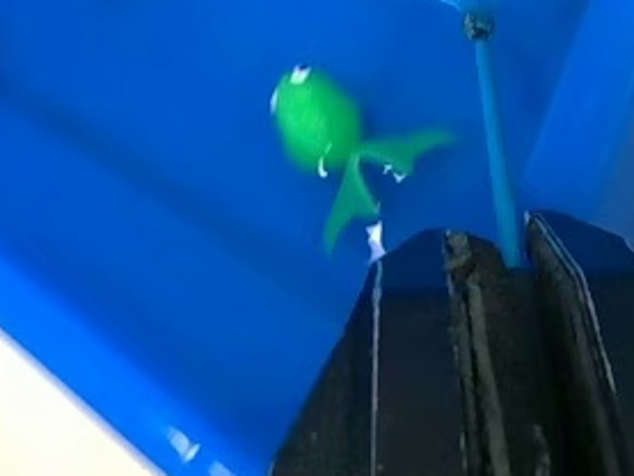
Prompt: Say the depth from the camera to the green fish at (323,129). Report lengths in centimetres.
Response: 18.0 cm

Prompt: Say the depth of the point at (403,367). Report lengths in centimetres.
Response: 6.7 cm

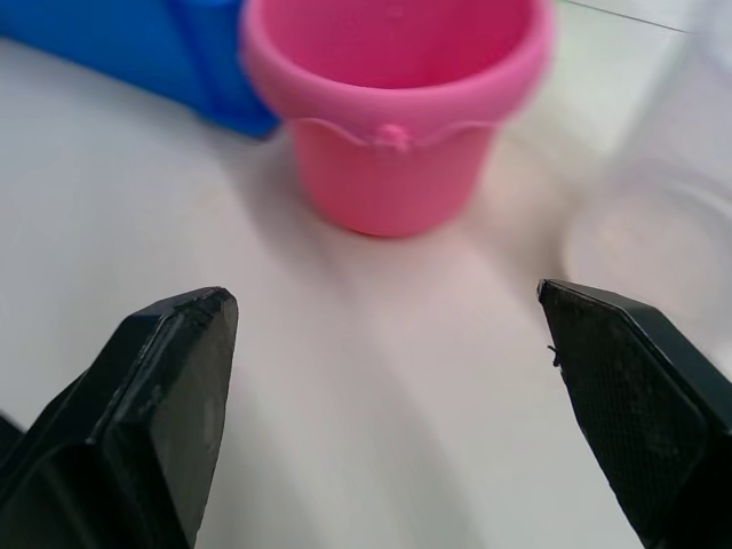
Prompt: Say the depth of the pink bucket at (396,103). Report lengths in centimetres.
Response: 14.0 cm

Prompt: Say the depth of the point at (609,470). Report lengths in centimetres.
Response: 7.4 cm

